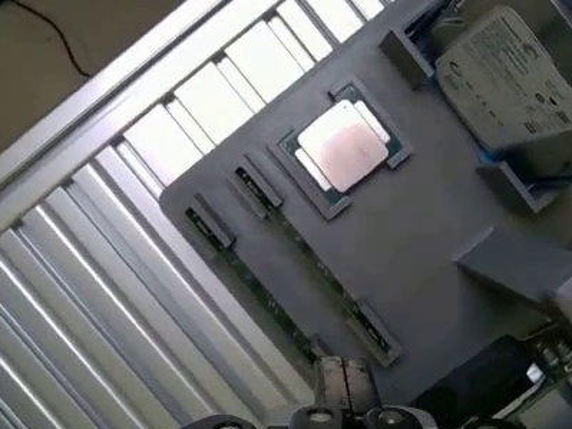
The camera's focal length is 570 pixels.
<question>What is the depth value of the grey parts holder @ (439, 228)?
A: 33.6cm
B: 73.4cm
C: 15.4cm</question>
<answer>A</answer>
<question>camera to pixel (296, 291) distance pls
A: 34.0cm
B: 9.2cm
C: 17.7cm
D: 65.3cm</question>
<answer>A</answer>
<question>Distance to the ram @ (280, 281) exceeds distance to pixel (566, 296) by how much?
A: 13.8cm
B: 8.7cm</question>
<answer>A</answer>
